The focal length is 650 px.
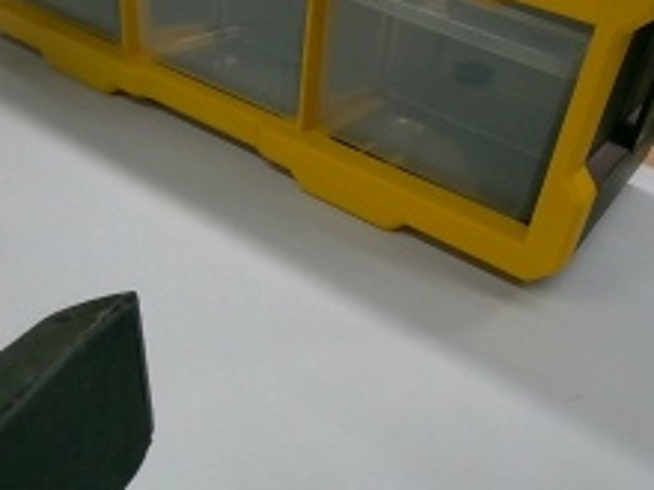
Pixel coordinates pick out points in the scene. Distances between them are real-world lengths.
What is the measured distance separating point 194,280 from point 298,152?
0.281 ft

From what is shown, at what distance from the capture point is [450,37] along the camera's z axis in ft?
0.819

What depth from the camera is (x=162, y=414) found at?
0.642 feet

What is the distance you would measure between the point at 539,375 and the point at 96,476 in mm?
176

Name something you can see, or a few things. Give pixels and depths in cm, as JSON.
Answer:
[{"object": "organizer", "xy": [423, 203], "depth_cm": 27.1}]

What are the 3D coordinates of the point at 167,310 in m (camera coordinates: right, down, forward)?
(-0.056, 0.023, 0.234)

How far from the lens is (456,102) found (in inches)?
10.24

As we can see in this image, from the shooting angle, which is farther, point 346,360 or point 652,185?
point 652,185

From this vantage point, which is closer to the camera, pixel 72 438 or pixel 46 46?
pixel 72 438

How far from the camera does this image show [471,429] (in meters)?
0.199

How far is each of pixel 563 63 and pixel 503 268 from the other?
0.084 m

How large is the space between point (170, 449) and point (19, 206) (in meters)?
0.144

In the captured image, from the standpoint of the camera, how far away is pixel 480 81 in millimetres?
250

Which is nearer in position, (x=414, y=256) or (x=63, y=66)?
(x=414, y=256)

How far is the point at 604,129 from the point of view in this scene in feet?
0.791

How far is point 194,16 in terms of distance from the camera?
331 millimetres

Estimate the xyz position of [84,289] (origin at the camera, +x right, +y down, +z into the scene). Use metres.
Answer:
(-0.086, 0.016, 0.239)

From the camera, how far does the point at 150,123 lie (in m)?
0.353
